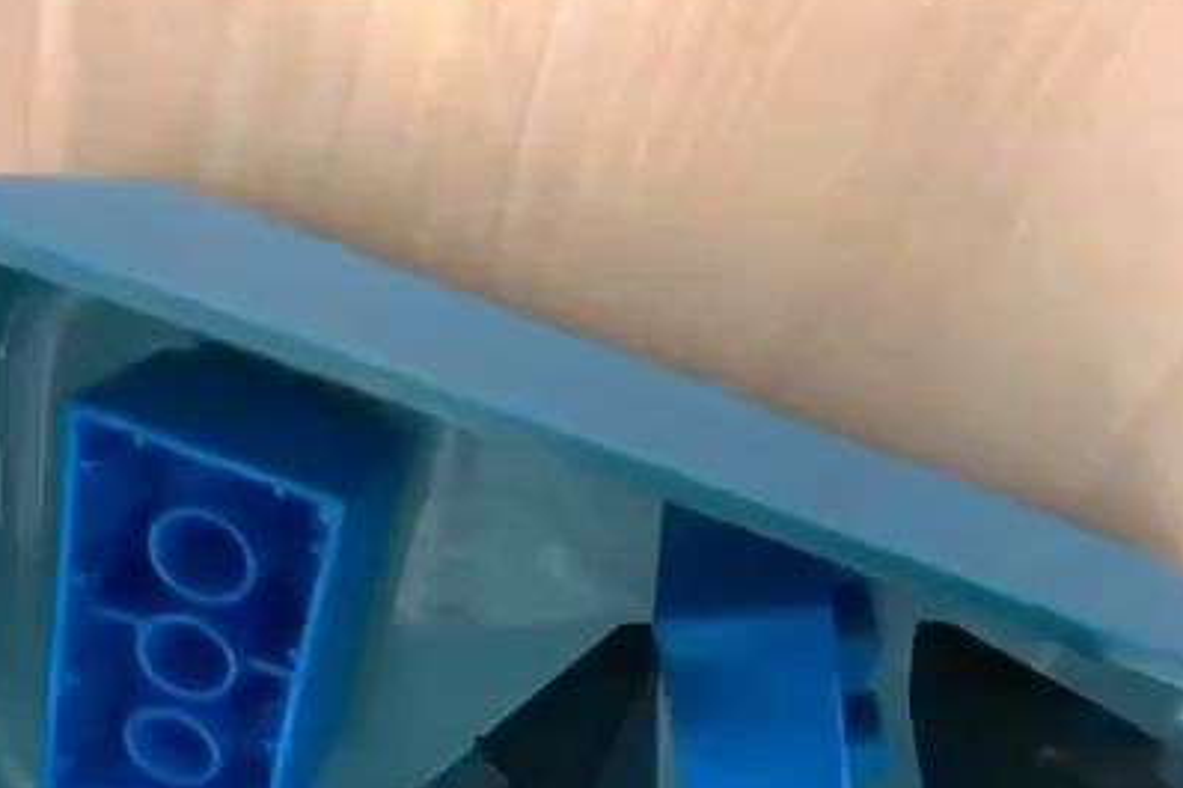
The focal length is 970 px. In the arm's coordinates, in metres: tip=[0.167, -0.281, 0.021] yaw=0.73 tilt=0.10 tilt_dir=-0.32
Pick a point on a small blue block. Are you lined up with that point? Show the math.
Small blue block: pixel (747, 688)
Where the gripper would land: (772, 670)
Gap right in the picture ≈ -0.004 m
Gap up in the picture ≈ 0.005 m
Picture right, in the arm's axes = (cos(yaw), sin(yaw)) = (cos(0.73), sin(0.73)) = (0.745, 0.667)
Picture up, in the arm's axes = (-sin(yaw), cos(yaw)) = (-0.667, 0.745)
Move = gap right × picture right + gap up × picture up = -0.004 × (0.745, 0.667) + 0.005 × (-0.667, 0.745) = (-0.006, 0.001) m
Goal = tip + move = (0.167, -0.281) + (-0.006, 0.001) = (0.161, -0.280) m
Distance to move = √((-0.006)² + 0.001²) = 0.006 m
Lined up (within 0.02 m)? 0.006 < 0.02, so yes
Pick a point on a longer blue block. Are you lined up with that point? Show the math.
Longer blue block: pixel (185, 628)
Where the gripper would land: (772, 670)
Gap right in the picture ≈ -0.072 m
Gap up in the picture ≈ -0.001 m
Picture right, in the arm's axes = (cos(yaw), sin(yaw)) = (cos(0.73), sin(0.73)) = (0.745, 0.667)
Picture up, in the arm's axes = (-sin(yaw), cos(yaw)) = (-0.667, 0.745)
Move = gap right × picture right + gap up × picture up = -0.072 × (0.745, 0.667) + (-0.001) × (-0.667, 0.745) = (-0.053, -0.049) m
Goal = tip + move = (0.167, -0.281) + (-0.053, -0.049) = (0.114, -0.330) m
Distance to move = √((-0.053)² + (-0.049)²) = 0.072 m
Lined up (within 0.02 m)? 0.072 ≥ 0.02, so no
